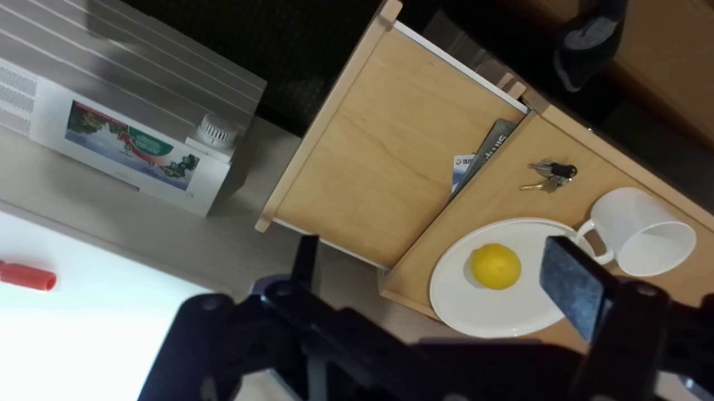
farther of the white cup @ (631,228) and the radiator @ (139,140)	radiator
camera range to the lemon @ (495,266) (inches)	24.0
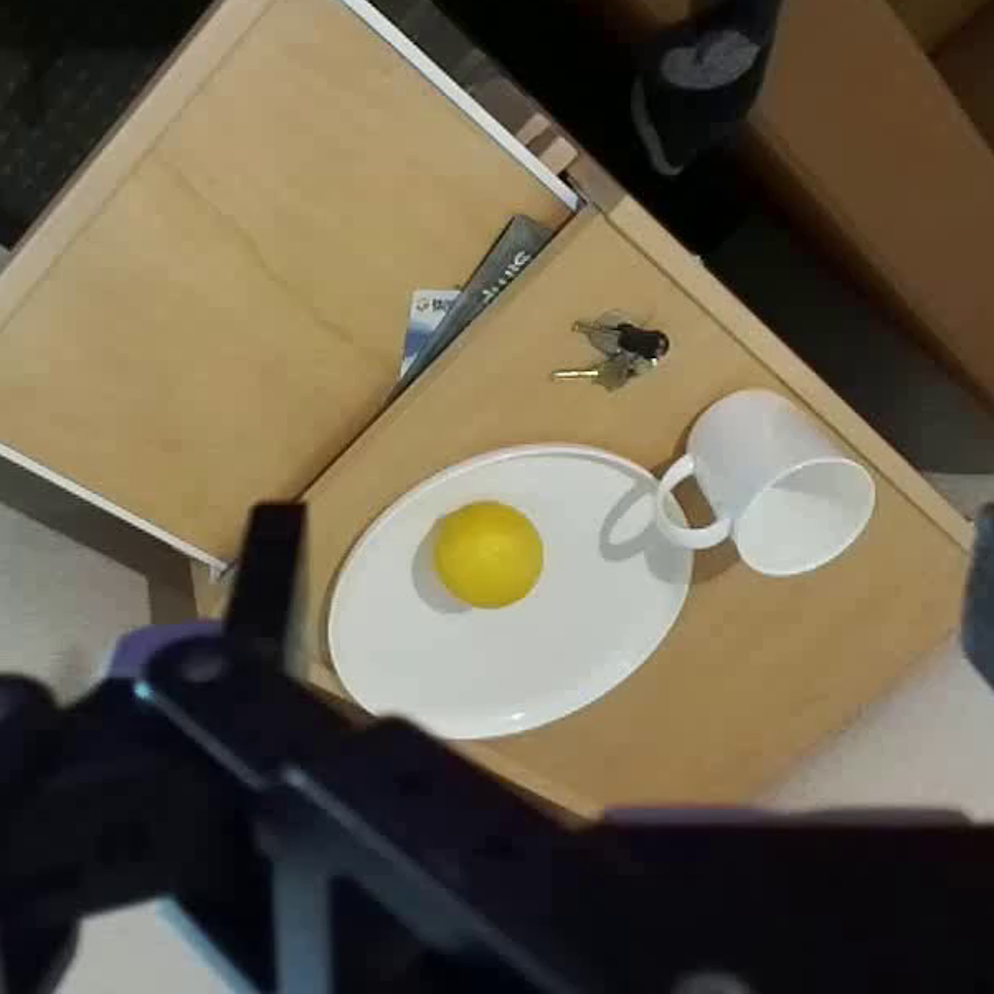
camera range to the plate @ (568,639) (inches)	34.7
